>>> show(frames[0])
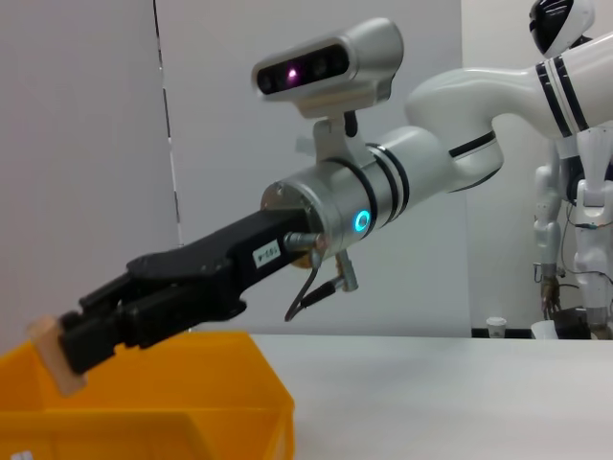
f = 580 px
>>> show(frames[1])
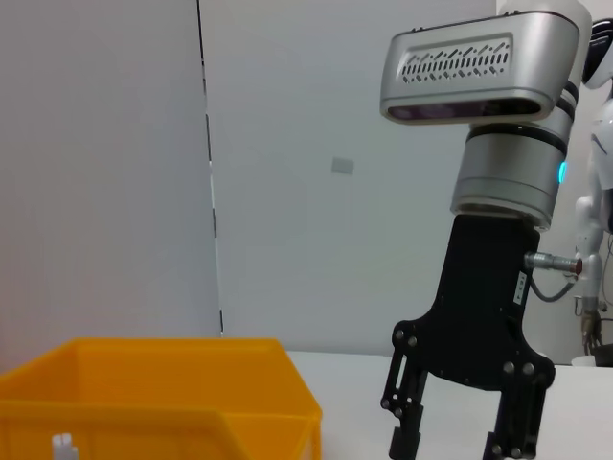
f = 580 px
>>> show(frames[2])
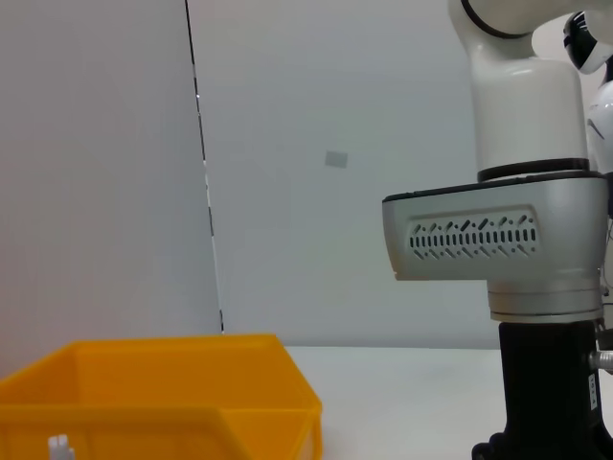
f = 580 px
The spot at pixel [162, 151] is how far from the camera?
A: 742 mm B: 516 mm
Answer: A
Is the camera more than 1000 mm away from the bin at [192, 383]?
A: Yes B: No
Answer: B
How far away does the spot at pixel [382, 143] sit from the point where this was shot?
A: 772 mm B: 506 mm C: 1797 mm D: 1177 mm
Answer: A
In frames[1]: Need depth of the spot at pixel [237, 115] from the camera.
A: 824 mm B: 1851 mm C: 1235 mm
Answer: A
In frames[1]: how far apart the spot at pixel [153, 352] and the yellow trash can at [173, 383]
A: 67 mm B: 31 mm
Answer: B
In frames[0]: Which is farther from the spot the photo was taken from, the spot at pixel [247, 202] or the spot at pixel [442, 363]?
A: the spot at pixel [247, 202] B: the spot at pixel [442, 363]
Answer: A
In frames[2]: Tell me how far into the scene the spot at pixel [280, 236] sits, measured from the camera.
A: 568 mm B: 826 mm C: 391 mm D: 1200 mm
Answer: B
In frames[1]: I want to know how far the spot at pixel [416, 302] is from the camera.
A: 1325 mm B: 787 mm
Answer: B
